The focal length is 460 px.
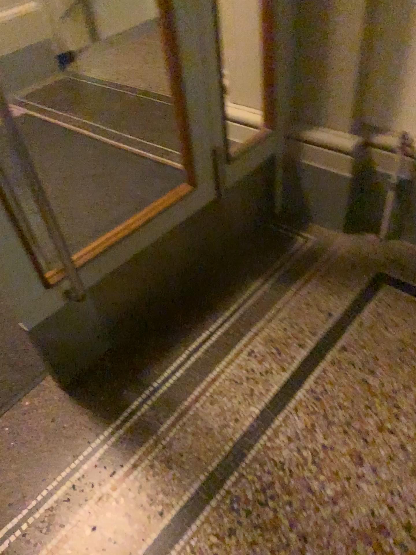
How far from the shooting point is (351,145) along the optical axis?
1.78 metres

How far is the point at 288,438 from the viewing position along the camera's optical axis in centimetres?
138

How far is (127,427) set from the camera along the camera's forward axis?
57.2 inches

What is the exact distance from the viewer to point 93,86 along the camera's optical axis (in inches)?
141

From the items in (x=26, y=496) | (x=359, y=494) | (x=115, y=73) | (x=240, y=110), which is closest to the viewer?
(x=359, y=494)

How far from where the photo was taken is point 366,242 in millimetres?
1934

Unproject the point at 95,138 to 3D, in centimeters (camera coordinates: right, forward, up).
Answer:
(-70, 291, 84)

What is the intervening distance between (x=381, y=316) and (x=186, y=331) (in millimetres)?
710

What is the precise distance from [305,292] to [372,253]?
0.35 metres

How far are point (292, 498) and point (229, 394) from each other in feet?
1.20

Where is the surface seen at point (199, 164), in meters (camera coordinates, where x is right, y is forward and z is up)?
(-0.03, 1.67, 0.39)

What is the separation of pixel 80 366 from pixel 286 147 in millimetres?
1212

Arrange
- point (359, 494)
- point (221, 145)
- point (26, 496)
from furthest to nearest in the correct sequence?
point (221, 145) → point (26, 496) → point (359, 494)

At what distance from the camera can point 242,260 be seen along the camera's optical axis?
1962 mm

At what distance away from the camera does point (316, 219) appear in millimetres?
2043

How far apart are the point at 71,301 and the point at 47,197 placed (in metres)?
1.22

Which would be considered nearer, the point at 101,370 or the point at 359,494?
the point at 359,494

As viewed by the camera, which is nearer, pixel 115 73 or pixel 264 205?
pixel 264 205

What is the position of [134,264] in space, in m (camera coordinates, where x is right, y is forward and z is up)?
(-0.26, 1.62, 0.03)

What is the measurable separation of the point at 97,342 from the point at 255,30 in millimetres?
1309

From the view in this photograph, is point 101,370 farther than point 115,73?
No

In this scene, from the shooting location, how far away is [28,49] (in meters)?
3.62

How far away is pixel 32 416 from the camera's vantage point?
4.96 feet
